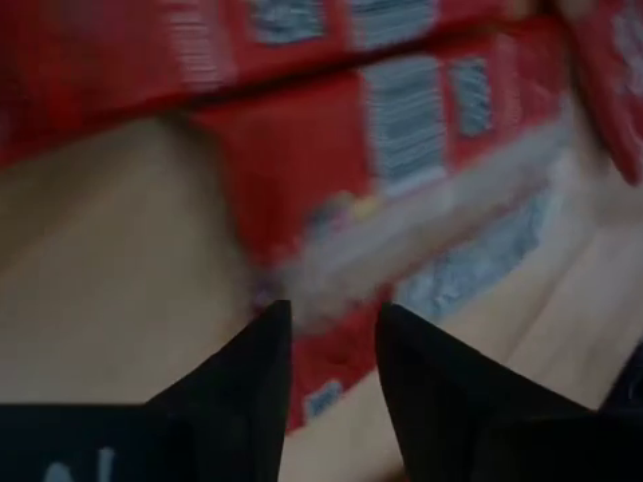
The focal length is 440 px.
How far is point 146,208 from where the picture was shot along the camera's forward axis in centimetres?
9.3

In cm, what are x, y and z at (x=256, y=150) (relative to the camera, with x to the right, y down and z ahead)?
(-1.4, -1.9, 9.3)

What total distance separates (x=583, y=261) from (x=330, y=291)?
0.708ft

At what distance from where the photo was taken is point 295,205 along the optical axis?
0.333ft

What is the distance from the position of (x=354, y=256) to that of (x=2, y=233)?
82 mm

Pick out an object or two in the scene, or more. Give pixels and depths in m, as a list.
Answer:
- red popcorn bag (405,201): 0.128 m

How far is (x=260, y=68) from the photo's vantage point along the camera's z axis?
87mm

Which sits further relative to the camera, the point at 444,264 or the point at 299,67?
the point at 444,264

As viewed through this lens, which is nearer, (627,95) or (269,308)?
(269,308)

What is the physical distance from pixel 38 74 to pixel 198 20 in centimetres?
2.8

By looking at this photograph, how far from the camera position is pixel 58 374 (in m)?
0.089

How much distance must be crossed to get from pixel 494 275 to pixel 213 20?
0.157 meters

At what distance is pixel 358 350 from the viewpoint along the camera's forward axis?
0.133 metres

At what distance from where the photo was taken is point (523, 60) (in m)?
0.154

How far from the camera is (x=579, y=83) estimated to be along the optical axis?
20.2 centimetres

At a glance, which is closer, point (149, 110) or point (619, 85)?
point (149, 110)

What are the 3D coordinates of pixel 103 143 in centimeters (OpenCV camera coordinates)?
(-4.3, -1.9, 8.4)

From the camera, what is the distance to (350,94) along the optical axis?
0.105 m
